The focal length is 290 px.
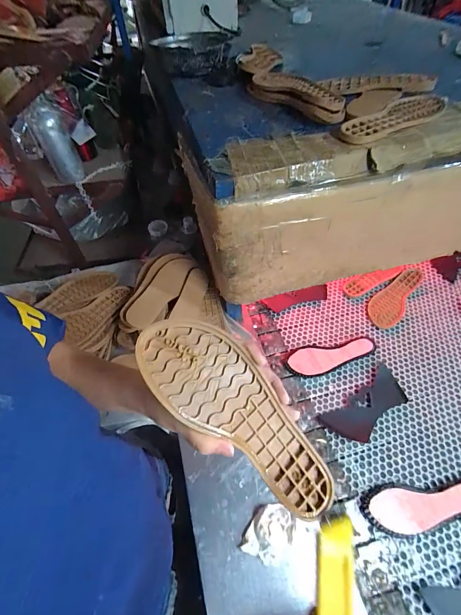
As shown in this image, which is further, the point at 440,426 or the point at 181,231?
the point at 181,231

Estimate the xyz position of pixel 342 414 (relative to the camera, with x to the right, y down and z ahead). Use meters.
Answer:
(0.248, 0.238, 0.638)

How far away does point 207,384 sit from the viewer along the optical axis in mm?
270

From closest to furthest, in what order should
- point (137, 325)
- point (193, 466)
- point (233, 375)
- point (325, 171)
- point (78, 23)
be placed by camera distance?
point (233, 375) → point (325, 171) → point (193, 466) → point (137, 325) → point (78, 23)

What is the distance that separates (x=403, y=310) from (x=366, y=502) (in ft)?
1.617

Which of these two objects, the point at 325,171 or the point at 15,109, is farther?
the point at 15,109

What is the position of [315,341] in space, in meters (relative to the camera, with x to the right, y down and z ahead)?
(0.222, 0.090, 0.753)

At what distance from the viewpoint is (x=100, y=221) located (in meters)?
1.147

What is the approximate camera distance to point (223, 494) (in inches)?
21.00

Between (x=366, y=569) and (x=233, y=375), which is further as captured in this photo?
(x=366, y=569)

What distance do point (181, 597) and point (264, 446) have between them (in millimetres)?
582

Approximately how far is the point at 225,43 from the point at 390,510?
1087 mm

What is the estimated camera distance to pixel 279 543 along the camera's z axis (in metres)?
0.470

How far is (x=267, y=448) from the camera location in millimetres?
279

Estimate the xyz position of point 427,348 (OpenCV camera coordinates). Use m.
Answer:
(0.502, 0.104, 0.735)

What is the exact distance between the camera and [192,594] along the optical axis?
60.2 cm

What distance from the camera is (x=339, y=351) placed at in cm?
71.7

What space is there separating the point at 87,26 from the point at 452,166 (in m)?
0.988

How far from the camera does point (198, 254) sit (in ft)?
2.885

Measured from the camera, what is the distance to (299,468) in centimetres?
29.0

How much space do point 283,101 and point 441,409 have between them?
29.28 inches

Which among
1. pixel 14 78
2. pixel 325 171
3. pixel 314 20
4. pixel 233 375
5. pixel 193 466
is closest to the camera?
pixel 233 375

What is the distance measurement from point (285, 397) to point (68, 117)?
2.960 ft
